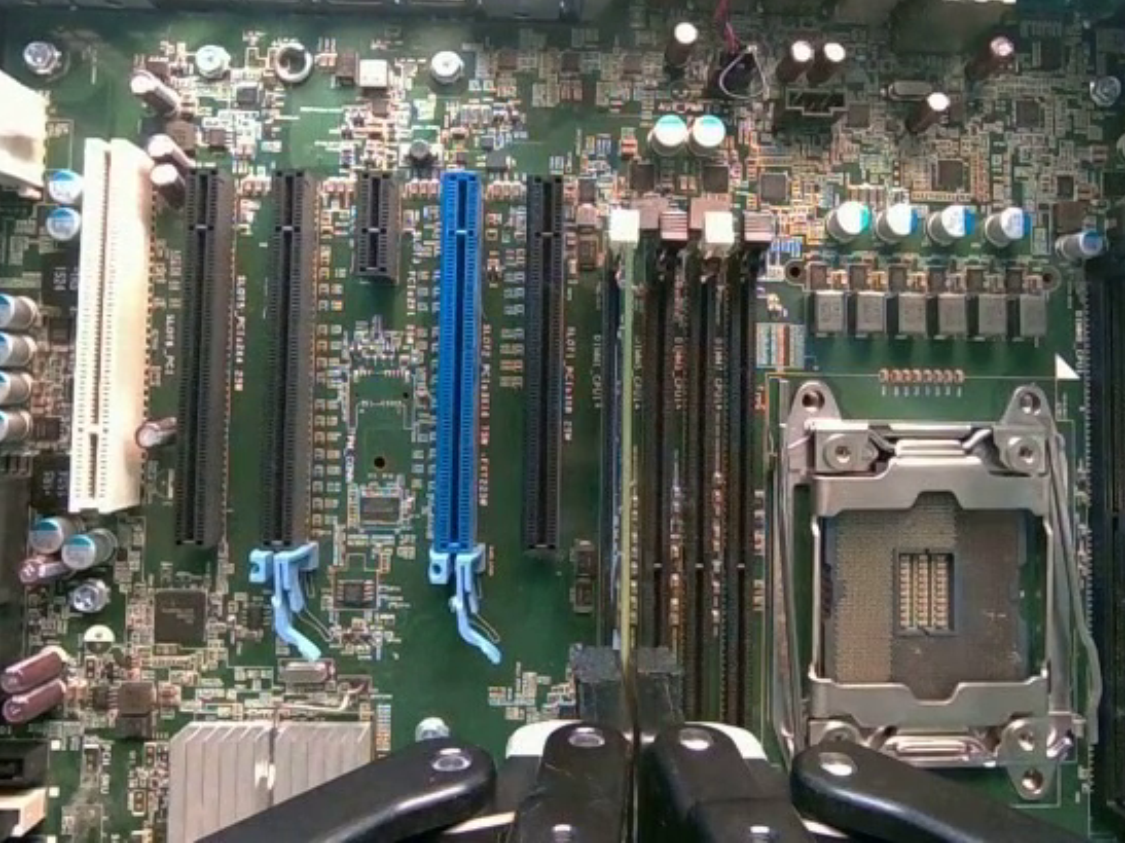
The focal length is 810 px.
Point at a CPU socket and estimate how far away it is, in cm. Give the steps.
Location: (932, 574)
Edges: (773, 585), (1074, 594)
Size in pixels = sqrt((1074 - 773)**2 + (594 - 585)**2) = 301 px
Real size ~ 7.7 cm
Depth = focal length * real size / size in pixels = 810 * 7.7 / 301 = 20.7 cm
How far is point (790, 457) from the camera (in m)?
0.201
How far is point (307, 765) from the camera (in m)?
0.188
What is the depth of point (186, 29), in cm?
20.2
